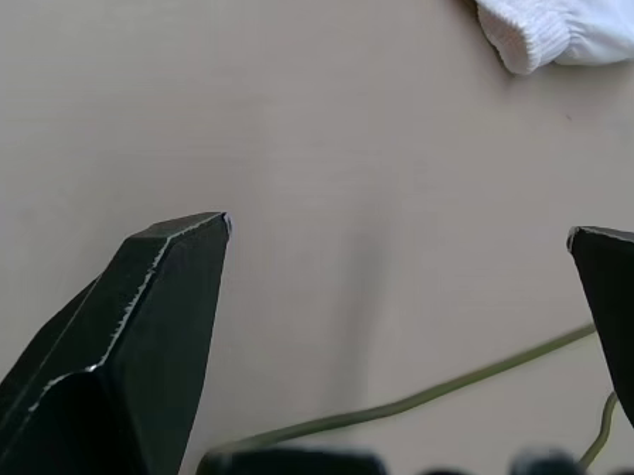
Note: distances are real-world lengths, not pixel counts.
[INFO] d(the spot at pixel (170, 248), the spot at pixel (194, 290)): 0.011 m.
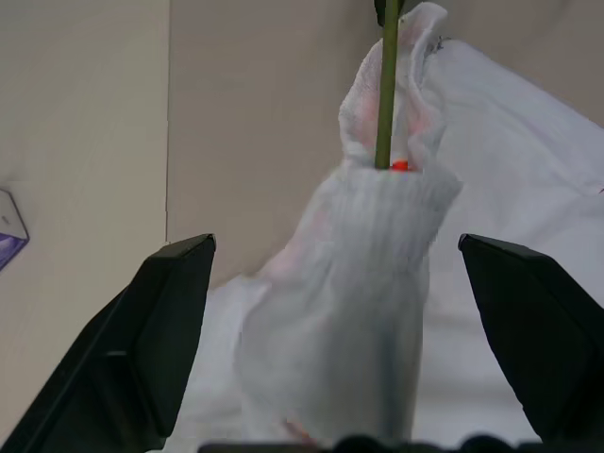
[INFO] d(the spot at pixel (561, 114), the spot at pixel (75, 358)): 0.278 m.
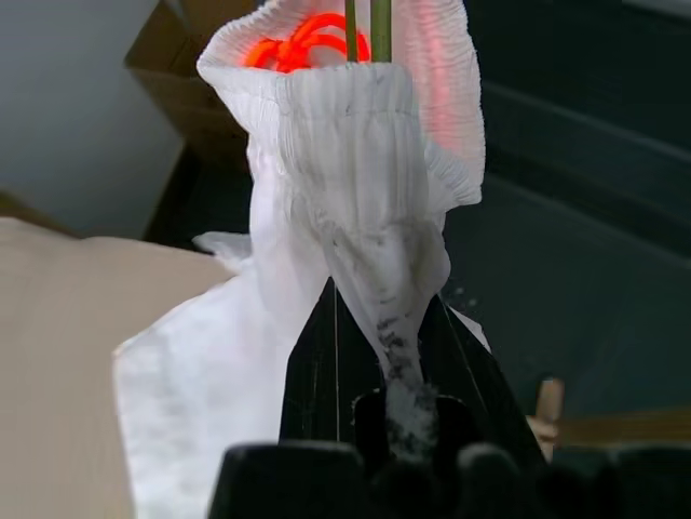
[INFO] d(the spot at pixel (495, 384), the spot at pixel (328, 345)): 0.026 m.
